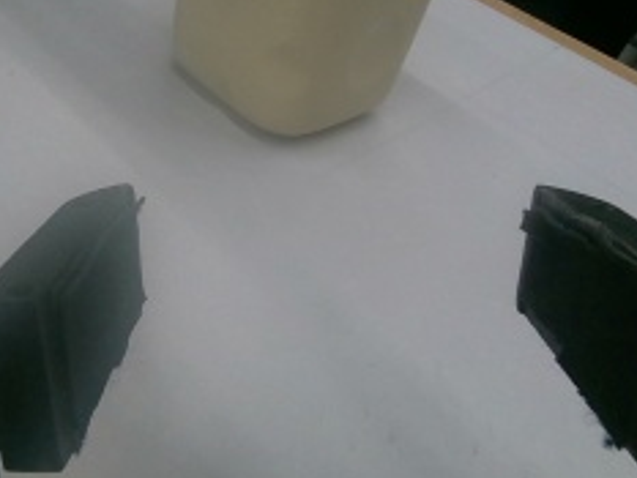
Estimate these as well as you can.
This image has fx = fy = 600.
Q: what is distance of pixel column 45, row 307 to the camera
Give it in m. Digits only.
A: 0.067
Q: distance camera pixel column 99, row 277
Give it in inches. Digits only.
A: 3.1
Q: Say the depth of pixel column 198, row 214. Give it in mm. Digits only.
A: 197
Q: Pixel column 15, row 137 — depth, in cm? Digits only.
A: 19.7
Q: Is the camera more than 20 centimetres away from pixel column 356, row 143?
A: Yes.
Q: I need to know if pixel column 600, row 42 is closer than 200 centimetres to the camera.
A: Yes.
